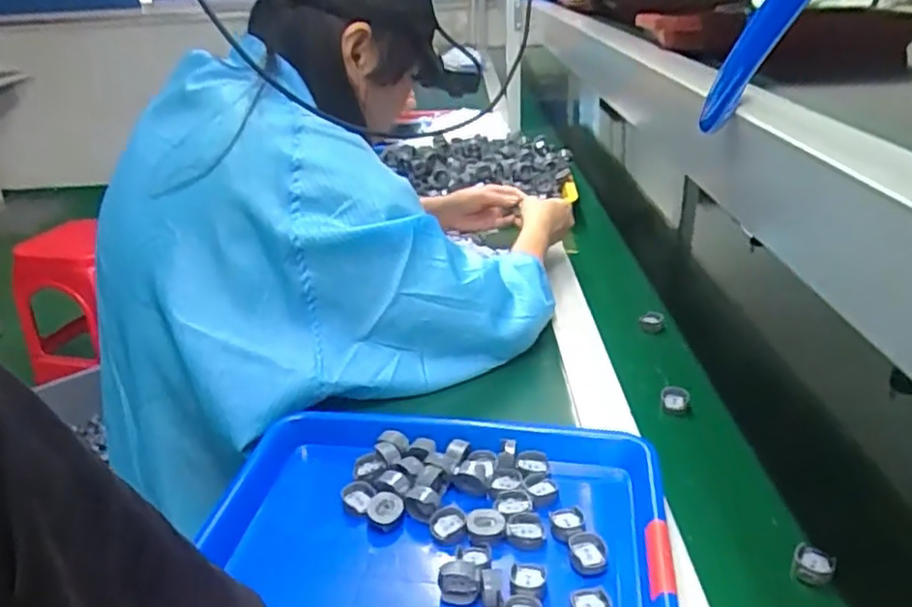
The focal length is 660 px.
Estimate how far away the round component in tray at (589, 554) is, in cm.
46.9
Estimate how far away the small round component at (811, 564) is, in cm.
47.0
